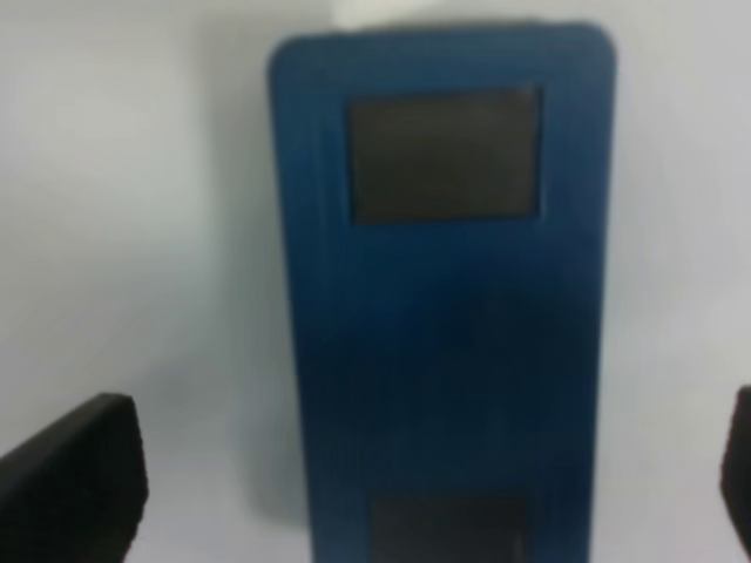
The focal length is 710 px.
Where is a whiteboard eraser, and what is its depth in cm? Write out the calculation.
Pixel: (444, 305)
Edges: (289, 292), (603, 292)
Size in pixels = 603 − 289 = 314 px
Physical size ≈ 5.4 cm
Depth = focal length × physical size ÷ size in pixels = 710 × 5.4 ÷ 314 = 12.2 cm
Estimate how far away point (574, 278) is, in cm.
12.2
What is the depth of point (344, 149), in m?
0.118
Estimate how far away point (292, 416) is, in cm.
15.1
